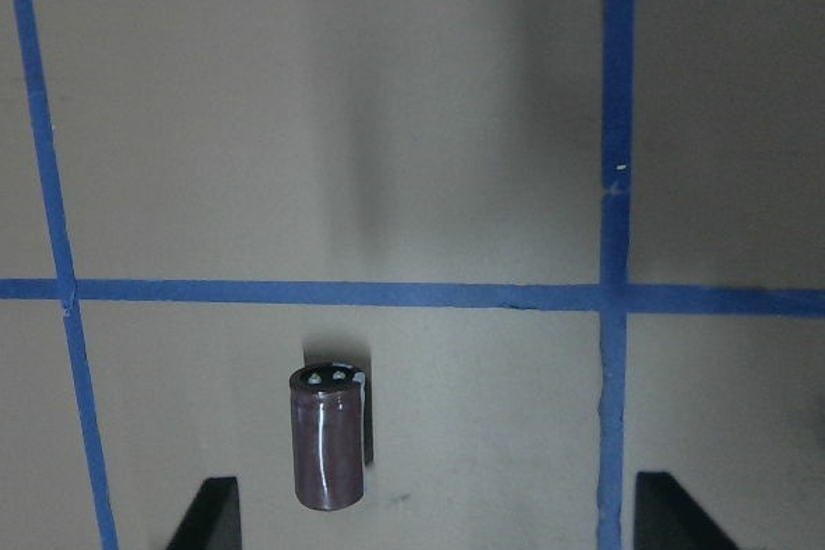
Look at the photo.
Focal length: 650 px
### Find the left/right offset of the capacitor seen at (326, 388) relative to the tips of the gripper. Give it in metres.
Compared with the fingertips, the capacitor seen at (326, 388) sits off to the side by 0.033m to the left.

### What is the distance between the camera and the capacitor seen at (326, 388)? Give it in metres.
Judging by eye, the capacitor seen at (326, 388) is 0.245m from the camera.

